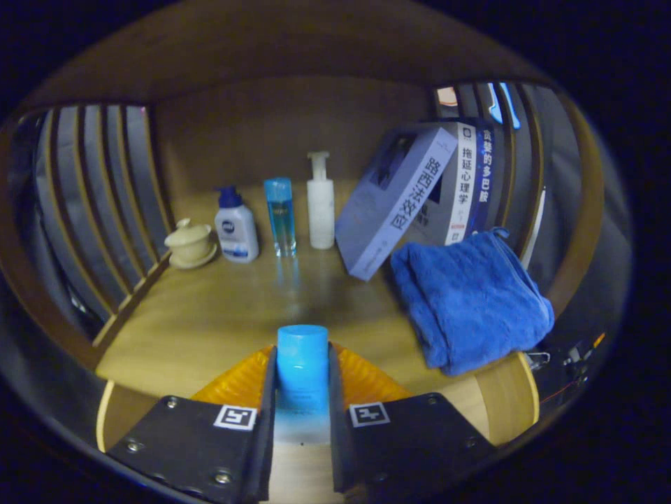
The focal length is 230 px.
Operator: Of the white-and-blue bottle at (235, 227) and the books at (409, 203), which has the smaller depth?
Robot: the books
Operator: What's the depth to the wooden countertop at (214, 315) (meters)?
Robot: approx. 0.239 m
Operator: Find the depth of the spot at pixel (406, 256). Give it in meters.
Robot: approx. 0.260 m
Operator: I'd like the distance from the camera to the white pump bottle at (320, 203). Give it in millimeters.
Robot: approx. 358 mm
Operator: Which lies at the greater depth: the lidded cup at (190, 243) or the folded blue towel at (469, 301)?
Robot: the lidded cup
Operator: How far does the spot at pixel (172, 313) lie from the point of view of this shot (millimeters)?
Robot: approx. 231 mm
